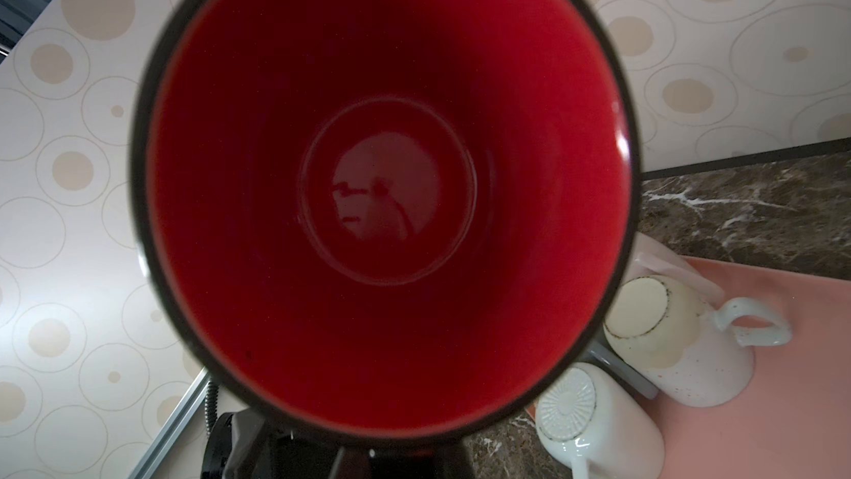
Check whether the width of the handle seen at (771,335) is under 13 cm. yep
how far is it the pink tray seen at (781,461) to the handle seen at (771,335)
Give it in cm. 9.3
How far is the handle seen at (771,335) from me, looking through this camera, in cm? 29.9
